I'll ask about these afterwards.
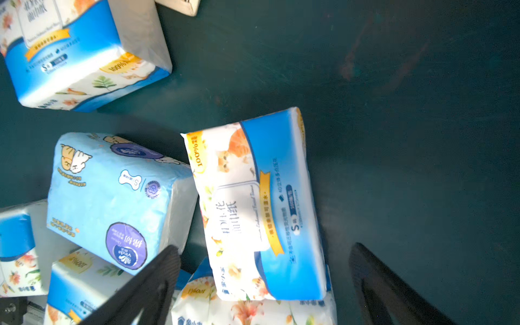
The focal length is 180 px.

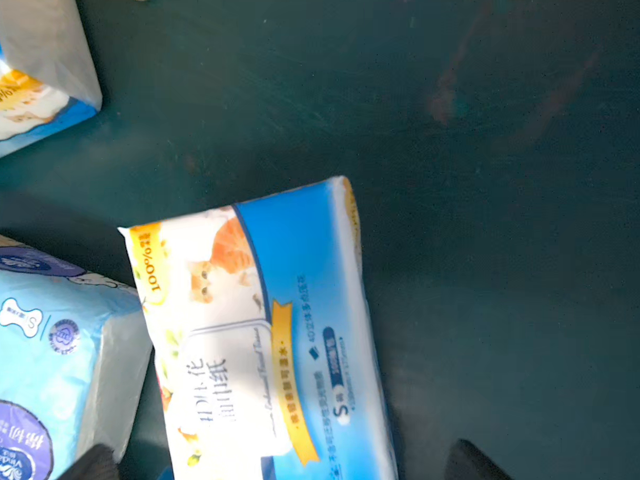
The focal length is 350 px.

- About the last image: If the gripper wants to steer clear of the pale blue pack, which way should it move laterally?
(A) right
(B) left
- A
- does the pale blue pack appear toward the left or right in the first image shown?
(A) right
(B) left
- B
